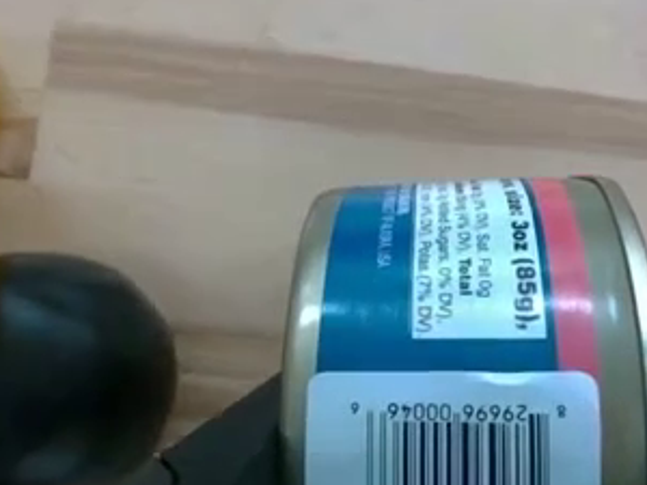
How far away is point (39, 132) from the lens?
19.2cm

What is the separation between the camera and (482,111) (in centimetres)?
18.9

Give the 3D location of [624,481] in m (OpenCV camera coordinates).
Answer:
(0.034, 0.027, 0.075)

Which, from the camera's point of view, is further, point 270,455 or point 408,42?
point 408,42

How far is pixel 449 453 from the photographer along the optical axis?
3.03 inches

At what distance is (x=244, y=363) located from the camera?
18.3cm

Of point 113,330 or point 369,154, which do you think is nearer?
point 113,330

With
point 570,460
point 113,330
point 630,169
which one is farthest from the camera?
point 630,169

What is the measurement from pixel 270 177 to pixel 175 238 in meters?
0.03

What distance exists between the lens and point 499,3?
0.19m

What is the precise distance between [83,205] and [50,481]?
0.08 meters

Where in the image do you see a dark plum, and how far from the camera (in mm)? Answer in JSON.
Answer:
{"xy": [24, 380], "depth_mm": 133}

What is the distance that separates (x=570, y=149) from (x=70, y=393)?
13.7 centimetres

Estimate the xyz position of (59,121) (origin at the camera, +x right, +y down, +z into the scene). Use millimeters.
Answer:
(-68, -31, 193)

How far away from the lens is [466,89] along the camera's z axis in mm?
190

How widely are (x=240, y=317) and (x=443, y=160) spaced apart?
68 millimetres

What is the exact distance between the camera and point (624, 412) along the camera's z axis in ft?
0.25

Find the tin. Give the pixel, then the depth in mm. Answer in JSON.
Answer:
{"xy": [473, 430], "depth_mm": 77}

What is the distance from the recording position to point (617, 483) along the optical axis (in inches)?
2.94
